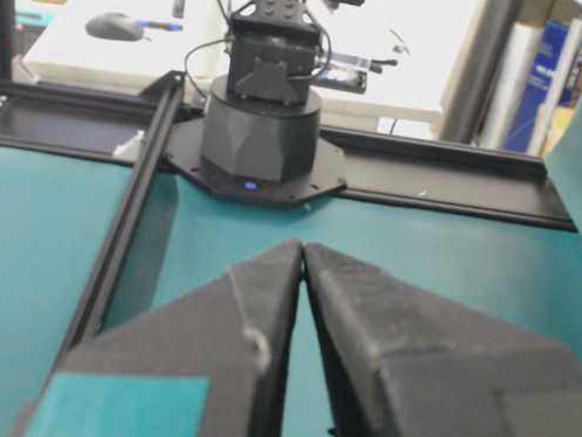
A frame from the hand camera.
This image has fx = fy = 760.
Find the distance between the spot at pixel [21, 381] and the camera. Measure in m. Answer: 0.522 metres
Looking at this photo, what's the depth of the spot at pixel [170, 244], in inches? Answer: 27.9 inches
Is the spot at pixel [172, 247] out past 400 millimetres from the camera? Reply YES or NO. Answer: YES
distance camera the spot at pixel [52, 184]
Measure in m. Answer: 0.767 metres
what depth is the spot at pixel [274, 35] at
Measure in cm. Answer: 77.8 centimetres
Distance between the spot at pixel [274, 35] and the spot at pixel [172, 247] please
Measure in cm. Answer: 24.3 centimetres
